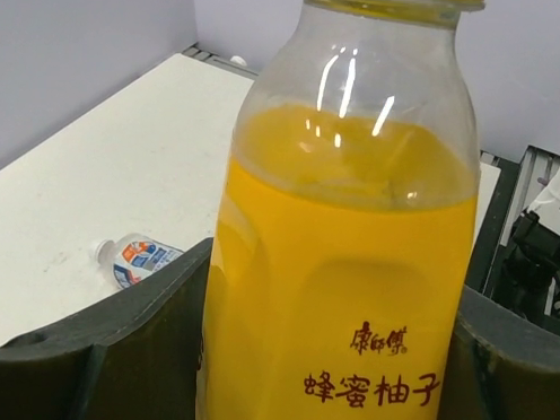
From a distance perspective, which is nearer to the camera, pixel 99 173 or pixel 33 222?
pixel 33 222

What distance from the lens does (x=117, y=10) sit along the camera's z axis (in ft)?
2.859

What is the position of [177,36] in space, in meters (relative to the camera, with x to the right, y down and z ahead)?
(-0.213, -0.365, 1.040)

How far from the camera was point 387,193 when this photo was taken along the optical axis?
75 mm

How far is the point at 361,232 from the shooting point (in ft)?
0.247

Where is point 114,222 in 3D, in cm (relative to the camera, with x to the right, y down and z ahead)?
(-23.5, 1.8, 72.7)

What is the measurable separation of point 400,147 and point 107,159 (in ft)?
2.633

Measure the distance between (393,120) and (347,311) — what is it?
3.2 centimetres

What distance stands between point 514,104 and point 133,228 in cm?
65.4

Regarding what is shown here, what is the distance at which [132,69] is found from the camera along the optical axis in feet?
3.164

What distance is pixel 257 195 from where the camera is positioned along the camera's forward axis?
0.267ft

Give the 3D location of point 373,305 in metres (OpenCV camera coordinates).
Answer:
(0.015, 0.015, 0.078)

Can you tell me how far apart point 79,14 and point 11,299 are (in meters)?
0.457

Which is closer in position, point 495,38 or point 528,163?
point 495,38

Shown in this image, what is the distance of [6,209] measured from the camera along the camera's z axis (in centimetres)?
74.2

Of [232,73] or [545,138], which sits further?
[232,73]

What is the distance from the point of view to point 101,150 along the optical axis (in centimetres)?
83.3

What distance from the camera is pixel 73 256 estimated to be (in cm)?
68.7

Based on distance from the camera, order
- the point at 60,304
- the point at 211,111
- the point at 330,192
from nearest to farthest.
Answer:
the point at 330,192, the point at 60,304, the point at 211,111

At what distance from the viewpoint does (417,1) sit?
0.074m

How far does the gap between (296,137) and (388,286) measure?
0.092 ft

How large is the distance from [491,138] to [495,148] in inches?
0.90

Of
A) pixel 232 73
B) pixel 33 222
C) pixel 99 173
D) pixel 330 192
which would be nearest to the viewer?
pixel 330 192
